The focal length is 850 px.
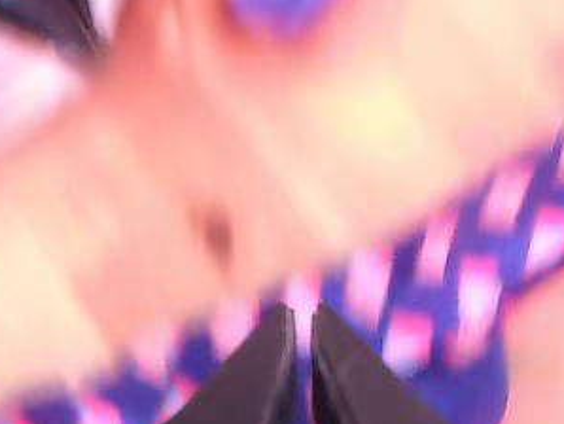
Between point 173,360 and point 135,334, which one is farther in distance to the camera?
point 135,334

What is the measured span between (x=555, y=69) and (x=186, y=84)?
0.455ft

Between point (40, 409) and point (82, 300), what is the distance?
0.165 ft

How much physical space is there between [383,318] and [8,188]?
0.15m

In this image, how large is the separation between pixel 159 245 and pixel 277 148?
0.184 feet

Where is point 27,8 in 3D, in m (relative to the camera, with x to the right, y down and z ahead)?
(-0.074, -0.059, 0.247)

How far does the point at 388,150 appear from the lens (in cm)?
31.4

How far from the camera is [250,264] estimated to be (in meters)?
0.31

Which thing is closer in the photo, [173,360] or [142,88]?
[173,360]

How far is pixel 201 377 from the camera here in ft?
0.92

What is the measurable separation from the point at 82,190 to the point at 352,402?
241 millimetres

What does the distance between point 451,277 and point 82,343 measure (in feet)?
0.44

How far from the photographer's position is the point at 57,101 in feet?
1.09

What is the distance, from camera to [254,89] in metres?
0.32

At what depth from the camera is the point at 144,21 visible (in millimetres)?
334

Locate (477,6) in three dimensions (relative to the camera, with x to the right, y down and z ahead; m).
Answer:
(0.075, -0.078, 0.321)

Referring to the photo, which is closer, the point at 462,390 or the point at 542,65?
the point at 462,390

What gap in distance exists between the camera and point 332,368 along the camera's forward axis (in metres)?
0.11

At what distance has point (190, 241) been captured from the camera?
31.6cm

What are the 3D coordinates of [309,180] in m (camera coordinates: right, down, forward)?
(0.010, -0.012, 0.315)

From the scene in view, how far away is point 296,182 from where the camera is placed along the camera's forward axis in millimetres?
316
